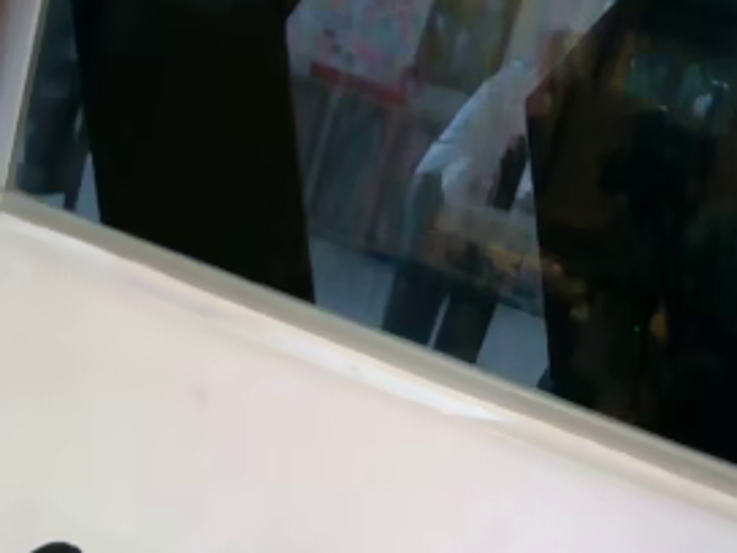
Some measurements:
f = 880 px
Input: Pixel (364,351) is how far from the camera, in centimetres?
Output: Roughly 70.9 centimetres.
Input: What's the spatial distance between pixel (161,31) and pixel (361,551), in centimetres?
Output: Roughly 45.2 centimetres.
Input: depth from camera for pixel (161,31)
Use centimetres.
Output: Roughly 72.1 centimetres.
Input: Pixel (673,500) — depth, in centimetres?
Output: Roughly 64.8 centimetres.
Input: From where this photo was taken, how far away is pixel (619,267), in centimetres?
Output: Roughly 65.5 centimetres.
Input: For this image, determine the depth of pixel (467,250). Use centimetres.
Output: Roughly 68.5 centimetres.
